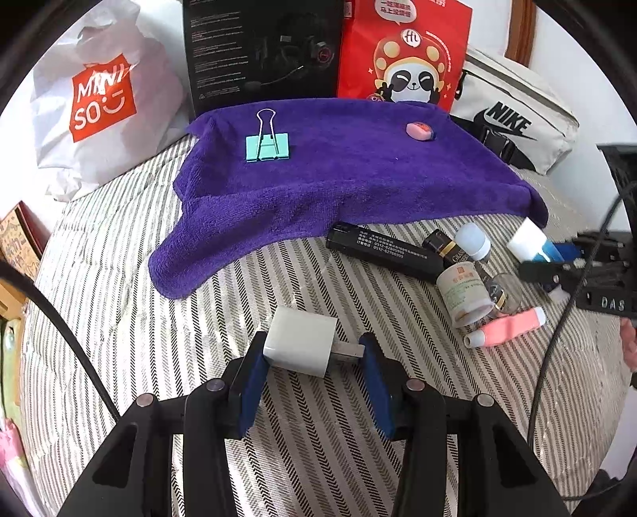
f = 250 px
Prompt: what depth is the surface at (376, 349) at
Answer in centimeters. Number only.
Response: 10.3

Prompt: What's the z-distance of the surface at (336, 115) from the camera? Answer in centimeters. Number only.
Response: 27.0

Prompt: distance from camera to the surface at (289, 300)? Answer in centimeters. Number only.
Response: 14.0

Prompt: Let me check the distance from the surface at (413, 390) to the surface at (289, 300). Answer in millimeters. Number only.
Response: 88

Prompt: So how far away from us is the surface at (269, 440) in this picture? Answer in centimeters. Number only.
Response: 9.6

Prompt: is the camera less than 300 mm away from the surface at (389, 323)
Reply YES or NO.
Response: YES

